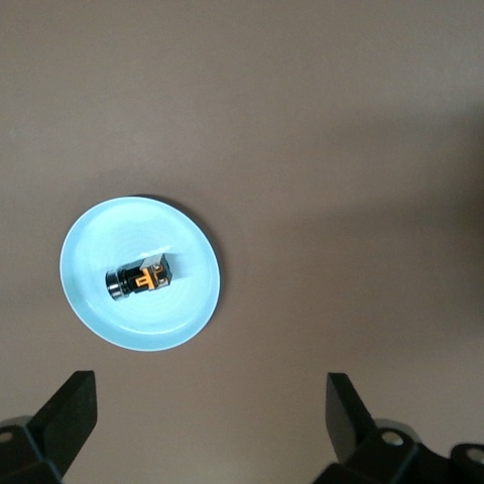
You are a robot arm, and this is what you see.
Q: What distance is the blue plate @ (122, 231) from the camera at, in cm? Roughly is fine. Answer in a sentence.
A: The blue plate @ (122, 231) lies at roughly 44 cm from the camera.
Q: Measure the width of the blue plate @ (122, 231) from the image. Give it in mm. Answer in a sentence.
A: In reality, the blue plate @ (122, 231) is 183 mm wide.
